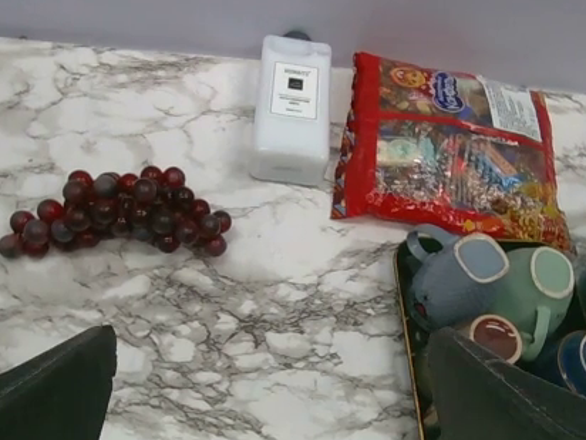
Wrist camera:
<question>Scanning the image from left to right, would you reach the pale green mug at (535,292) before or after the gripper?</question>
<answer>after</answer>
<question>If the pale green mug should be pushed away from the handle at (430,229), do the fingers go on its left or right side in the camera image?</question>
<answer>left</answer>
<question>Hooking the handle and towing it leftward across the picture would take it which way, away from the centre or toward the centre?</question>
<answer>toward the centre</answer>
